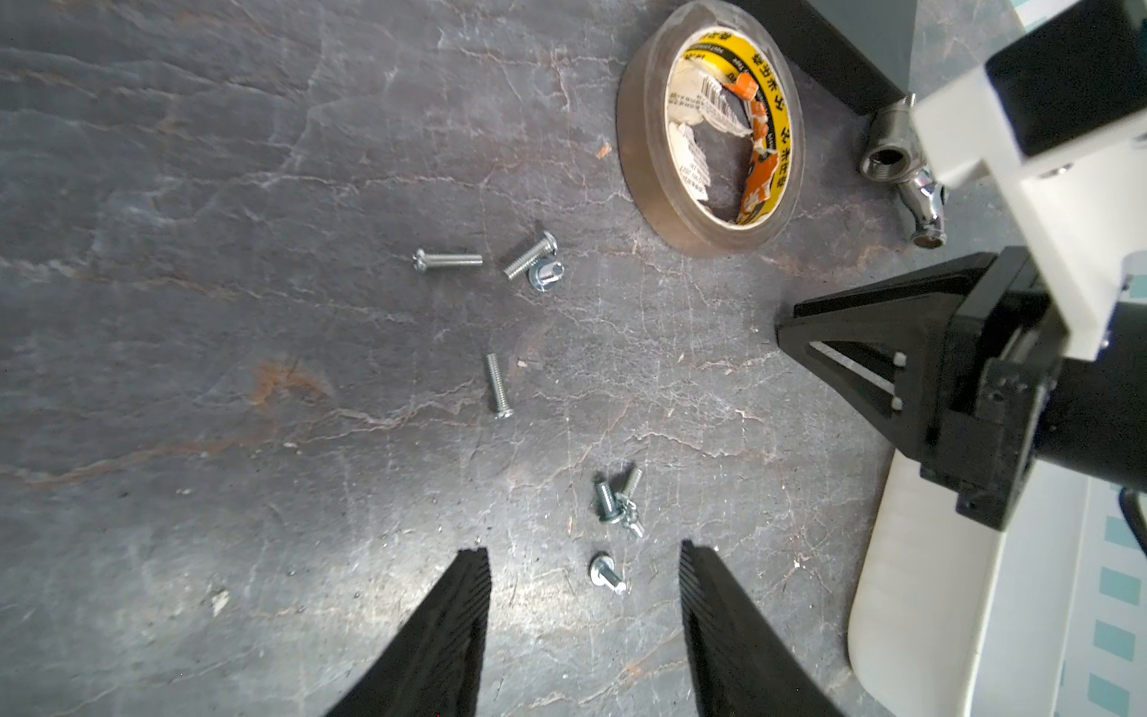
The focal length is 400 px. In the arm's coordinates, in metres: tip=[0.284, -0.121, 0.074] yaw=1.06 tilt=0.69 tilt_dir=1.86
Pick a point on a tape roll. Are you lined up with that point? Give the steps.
Tape roll: at (711, 33)
Going straight down, the gripper lands at: (497, 494)
Gap right in the picture ≈ 0.086 m
Gap up in the picture ≈ 0.176 m
Picture right, in the arm's axes = (cos(yaw), sin(yaw)) = (cos(1.06), sin(1.06)) = (0.489, 0.872)
Picture up, in the arm's axes = (-sin(yaw), cos(yaw)) = (-0.872, 0.489)
Move = gap right × picture right + gap up × picture up = 0.086 × (0.489, 0.872) + 0.176 × (-0.872, 0.489) = (-0.111, 0.161) m
Goal = tip + move = (0.284, -0.121) + (-0.111, 0.161) = (0.173, 0.040) m
Distance to move = √((-0.111)² + 0.161²) = 0.196 m
Lined up (within 0.02 m)? 0.196 ≥ 0.02, so no
